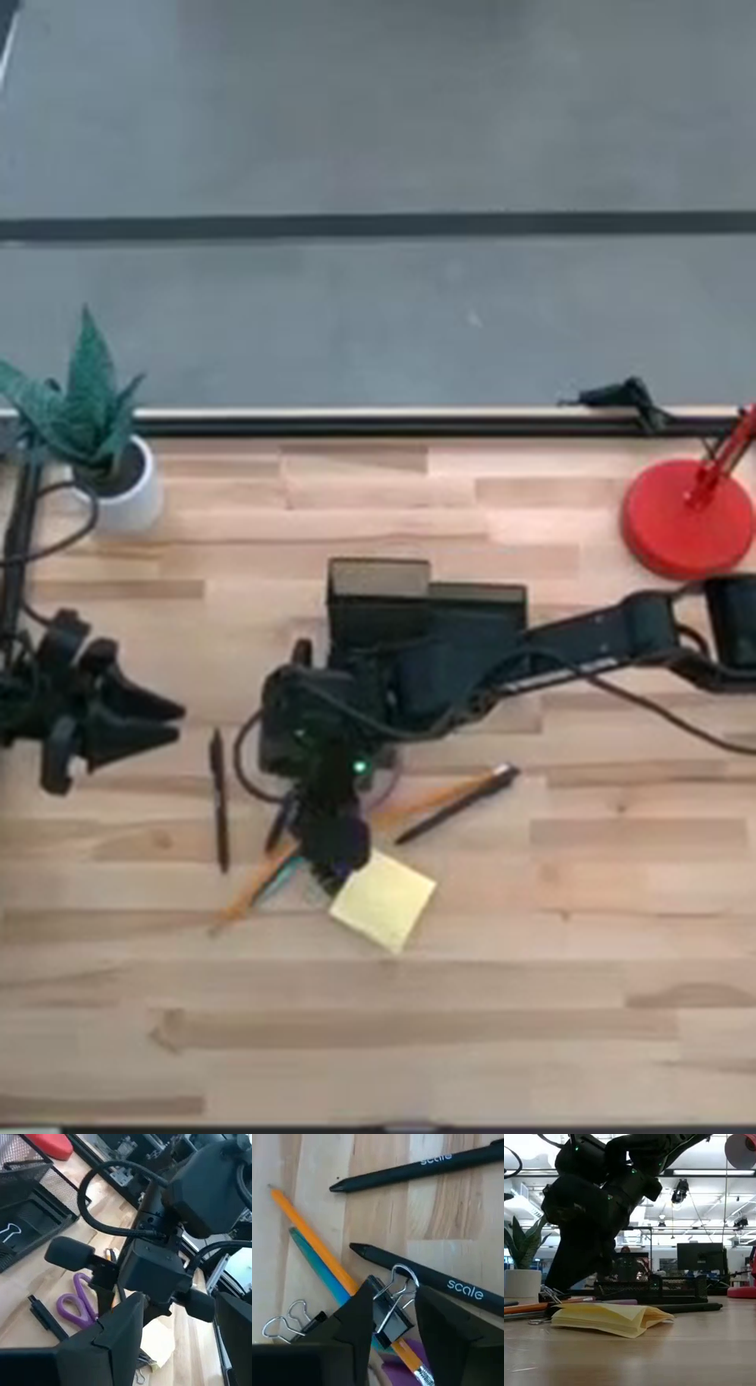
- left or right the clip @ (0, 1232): left
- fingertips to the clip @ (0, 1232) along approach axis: 17.4 cm
